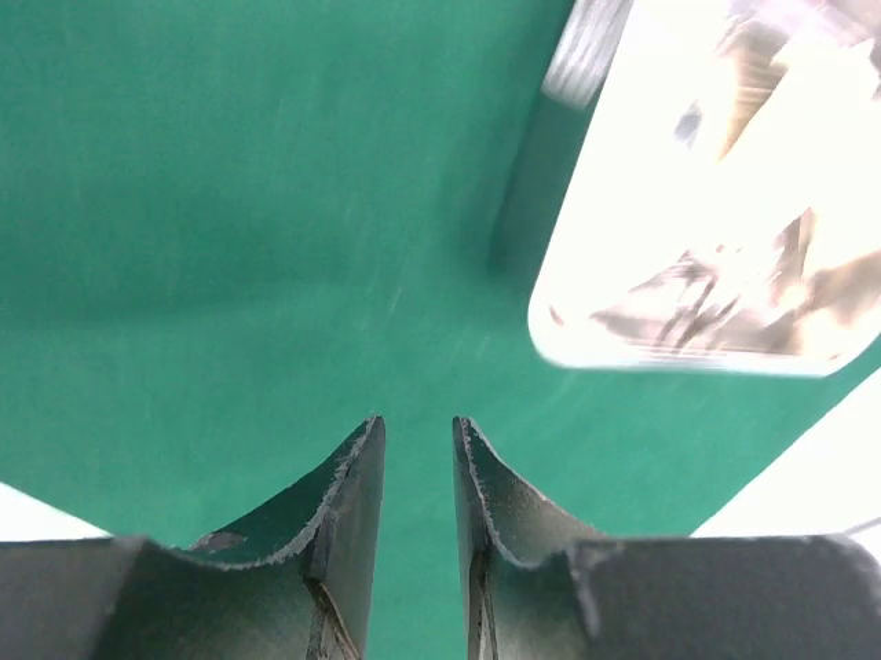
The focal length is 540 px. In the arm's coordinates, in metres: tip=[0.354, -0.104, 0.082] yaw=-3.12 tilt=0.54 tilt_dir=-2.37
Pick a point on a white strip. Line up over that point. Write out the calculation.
White strip: at (29, 519)
Spot straight below the gripper: (353, 321)
Error right in the picture ≈ -0.120 m
Error up in the picture ≈ -0.053 m
Picture right, in the arm's axes = (cos(yaw), sin(yaw)) = (cos(-3.12), sin(-3.12)) = (-1.000, -0.022)
Picture up, in the arm's axes = (-sin(yaw), cos(yaw)) = (0.022, -1.000)
Move = error right · picture right + error up · picture up = -0.120 · (-1.000, -0.022) + (-0.053) · (0.022, -1.000) = (0.119, 0.056) m
New position = tip + move = (0.354, -0.104) + (0.119, 0.056) = (0.473, -0.048) m
Length of the move = √(0.119² + 0.056²) = 0.132 m
Lined up to begin with (within 0.02 m)? 0.132 ≥ 0.02, so no
